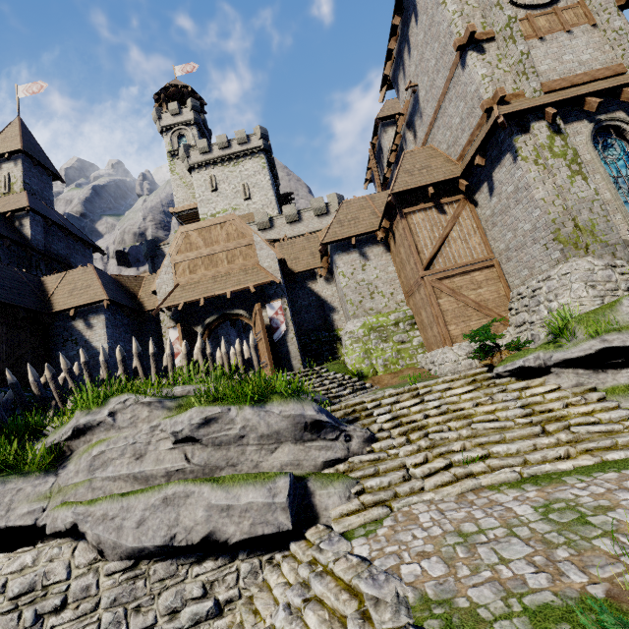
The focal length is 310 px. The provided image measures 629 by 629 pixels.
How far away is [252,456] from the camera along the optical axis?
23.5ft

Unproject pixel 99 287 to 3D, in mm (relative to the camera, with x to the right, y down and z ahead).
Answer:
(-11298, -1422, 16547)

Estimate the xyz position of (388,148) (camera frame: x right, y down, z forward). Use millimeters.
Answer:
(4888, -10910, 20719)

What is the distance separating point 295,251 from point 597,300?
15.1m

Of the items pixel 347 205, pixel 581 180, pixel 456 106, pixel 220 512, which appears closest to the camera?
pixel 220 512

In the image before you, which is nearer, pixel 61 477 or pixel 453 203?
pixel 61 477

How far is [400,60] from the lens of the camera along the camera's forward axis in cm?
1652

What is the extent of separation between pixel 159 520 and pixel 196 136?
167 feet

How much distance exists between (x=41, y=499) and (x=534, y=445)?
34.6ft

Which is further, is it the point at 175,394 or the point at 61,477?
the point at 175,394

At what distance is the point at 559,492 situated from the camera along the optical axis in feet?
17.8

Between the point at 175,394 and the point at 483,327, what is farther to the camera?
the point at 483,327

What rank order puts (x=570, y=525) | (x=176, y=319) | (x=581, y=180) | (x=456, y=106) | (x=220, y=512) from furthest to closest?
(x=176, y=319)
(x=456, y=106)
(x=581, y=180)
(x=220, y=512)
(x=570, y=525)

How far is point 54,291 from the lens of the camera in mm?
17016

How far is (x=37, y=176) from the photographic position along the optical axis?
88.0 ft

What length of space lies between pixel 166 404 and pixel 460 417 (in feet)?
24.5

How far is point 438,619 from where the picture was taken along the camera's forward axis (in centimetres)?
346

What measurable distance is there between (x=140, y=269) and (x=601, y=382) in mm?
82966

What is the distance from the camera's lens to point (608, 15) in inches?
421

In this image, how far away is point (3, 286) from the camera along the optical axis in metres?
14.5

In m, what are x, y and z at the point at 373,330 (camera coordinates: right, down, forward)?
(2.78, 0.76, 14.70)

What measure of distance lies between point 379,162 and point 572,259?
58.2 feet

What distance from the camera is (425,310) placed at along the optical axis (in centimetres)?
1321
